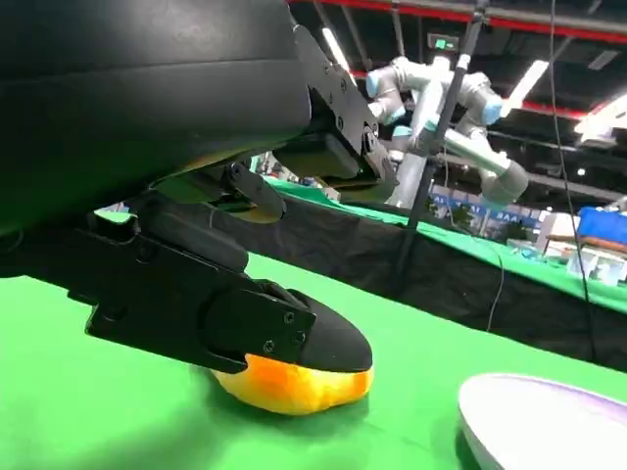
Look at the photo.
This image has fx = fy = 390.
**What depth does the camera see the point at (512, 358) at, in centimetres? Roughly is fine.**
41

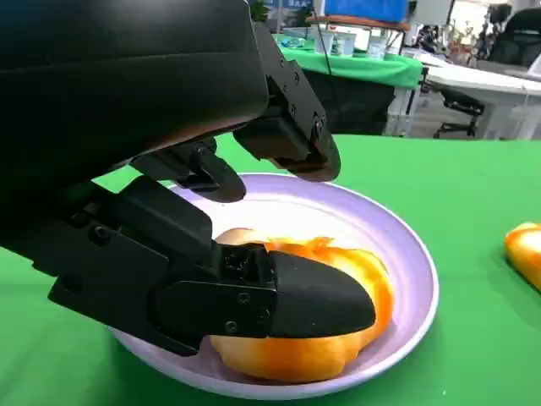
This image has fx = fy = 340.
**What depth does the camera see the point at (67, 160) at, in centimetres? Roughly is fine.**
6

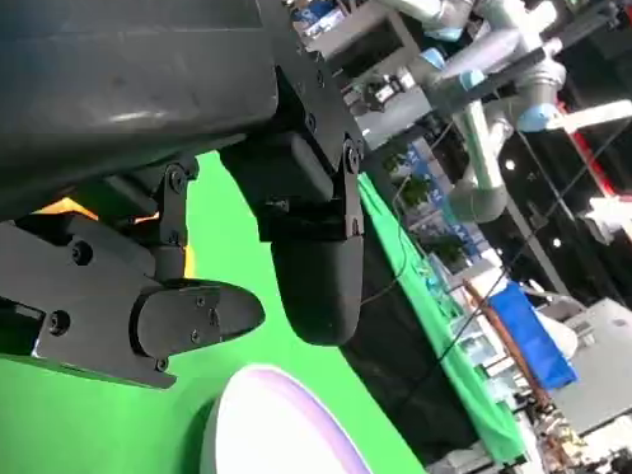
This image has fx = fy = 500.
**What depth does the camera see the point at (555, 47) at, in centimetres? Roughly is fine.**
89

